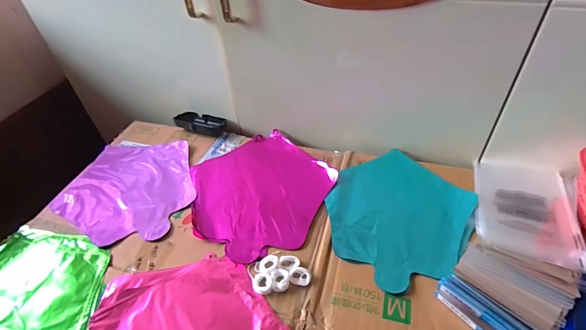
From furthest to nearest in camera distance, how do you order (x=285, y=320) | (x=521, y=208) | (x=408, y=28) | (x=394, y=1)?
1. (x=408, y=28)
2. (x=521, y=208)
3. (x=394, y=1)
4. (x=285, y=320)

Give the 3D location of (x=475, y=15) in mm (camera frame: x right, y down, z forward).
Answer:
(333, -274, 623)

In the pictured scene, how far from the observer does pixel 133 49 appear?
105.3 cm

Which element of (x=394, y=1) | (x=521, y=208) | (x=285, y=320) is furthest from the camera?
(x=521, y=208)

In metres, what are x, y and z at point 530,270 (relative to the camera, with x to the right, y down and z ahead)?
(0.310, 0.138, 0.444)

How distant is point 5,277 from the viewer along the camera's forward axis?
481 millimetres

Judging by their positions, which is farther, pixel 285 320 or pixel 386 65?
pixel 386 65

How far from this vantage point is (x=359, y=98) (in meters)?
0.699

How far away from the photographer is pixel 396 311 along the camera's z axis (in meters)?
0.426

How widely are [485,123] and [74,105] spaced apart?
3.599 feet

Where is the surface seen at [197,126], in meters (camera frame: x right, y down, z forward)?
(-0.200, -0.080, 0.712)

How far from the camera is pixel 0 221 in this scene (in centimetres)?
96.2

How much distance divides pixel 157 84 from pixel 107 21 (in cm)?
24.4

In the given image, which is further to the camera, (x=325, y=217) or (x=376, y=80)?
(x=376, y=80)

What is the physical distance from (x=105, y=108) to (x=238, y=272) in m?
0.795

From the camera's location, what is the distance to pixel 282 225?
0.529 m

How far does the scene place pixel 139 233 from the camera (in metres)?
0.534

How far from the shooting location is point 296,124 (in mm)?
700

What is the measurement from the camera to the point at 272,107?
68.6 cm

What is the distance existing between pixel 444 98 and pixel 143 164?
2.002 ft

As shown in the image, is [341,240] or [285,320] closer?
[285,320]

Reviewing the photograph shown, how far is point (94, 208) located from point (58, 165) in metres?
0.614

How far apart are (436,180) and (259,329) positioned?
37.1 centimetres
